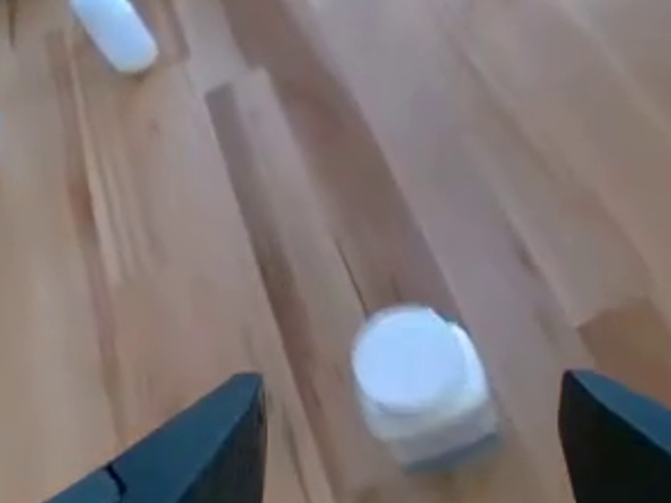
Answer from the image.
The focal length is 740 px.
the white bottle at 418,386 depth (from camera) - 255 mm.
3D distance between the spot at pixel 488,41 and the white bottle at 418,386 - 256 mm.
distance from camera to the spot at pixel 302,53 - 474 mm.
the spot at pixel 576,452 distance from viewpoint - 97 mm.
the spot at pixel 17,32 or the spot at pixel 391,279 farther away - The spot at pixel 17,32.
camera-to-spot at pixel 316,186 distance - 417 mm.
the spot at pixel 384,422 camera distance - 267 mm.
